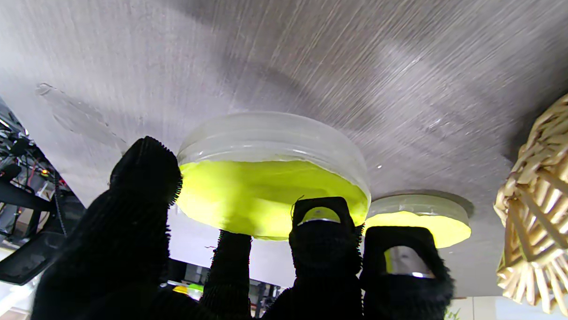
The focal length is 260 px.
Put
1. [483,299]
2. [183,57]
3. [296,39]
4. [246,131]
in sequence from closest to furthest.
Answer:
[246,131]
[296,39]
[183,57]
[483,299]

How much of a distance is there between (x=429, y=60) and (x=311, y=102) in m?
0.060

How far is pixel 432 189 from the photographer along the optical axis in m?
0.204

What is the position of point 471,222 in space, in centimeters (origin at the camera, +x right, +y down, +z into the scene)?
(17.5, 5.9, 23.9)

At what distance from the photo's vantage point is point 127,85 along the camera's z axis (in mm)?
166

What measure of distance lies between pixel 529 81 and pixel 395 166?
87 mm

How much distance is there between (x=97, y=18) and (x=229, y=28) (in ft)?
0.227

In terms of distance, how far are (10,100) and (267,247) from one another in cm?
39.4

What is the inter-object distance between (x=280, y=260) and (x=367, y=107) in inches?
18.29

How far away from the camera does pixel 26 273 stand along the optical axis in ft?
4.553

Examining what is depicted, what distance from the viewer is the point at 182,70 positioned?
0.482ft

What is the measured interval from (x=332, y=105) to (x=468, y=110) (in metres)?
0.069

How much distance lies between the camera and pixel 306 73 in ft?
0.438

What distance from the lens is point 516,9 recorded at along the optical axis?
94 millimetres

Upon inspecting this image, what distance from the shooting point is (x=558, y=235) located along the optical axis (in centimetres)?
9.1

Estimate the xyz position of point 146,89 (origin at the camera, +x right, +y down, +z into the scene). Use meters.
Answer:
(-0.089, -0.046, 0.166)

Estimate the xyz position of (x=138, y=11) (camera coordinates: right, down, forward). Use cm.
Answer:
(-6.9, -6.9, 12.1)

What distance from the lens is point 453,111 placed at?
0.447 ft

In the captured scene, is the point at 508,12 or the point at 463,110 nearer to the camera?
the point at 508,12

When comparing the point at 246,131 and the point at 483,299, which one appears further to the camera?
the point at 483,299

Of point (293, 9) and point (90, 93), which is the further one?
point (90, 93)

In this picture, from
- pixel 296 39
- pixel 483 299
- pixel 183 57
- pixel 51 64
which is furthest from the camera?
pixel 483 299

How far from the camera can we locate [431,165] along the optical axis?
0.585 ft
